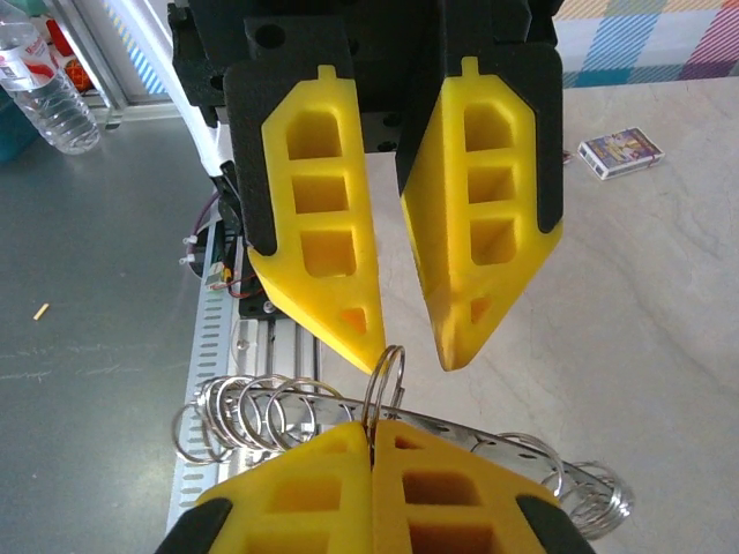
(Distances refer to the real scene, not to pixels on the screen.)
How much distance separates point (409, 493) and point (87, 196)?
66.4 centimetres

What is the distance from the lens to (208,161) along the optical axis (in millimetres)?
416

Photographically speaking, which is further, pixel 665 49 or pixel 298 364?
pixel 665 49

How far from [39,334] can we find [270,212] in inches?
20.82

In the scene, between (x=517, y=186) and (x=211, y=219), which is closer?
(x=517, y=186)

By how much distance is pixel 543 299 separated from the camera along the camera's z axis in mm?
501

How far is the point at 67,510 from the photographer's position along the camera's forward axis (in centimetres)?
40.0

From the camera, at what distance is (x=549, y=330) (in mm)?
481

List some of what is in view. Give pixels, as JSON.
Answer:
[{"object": "keyring", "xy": [381, 383]}]

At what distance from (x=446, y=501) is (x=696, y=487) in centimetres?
45.3

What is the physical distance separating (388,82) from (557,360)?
41.3 cm

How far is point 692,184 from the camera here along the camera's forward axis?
583 millimetres

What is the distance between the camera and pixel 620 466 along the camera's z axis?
408mm

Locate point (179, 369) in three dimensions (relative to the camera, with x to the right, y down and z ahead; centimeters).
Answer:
(-19.1, 9.5, 46.9)

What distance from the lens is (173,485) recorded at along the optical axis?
0.410 metres

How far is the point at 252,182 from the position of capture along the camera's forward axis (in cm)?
9.1

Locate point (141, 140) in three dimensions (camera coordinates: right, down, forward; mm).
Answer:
(-324, -202, 656)
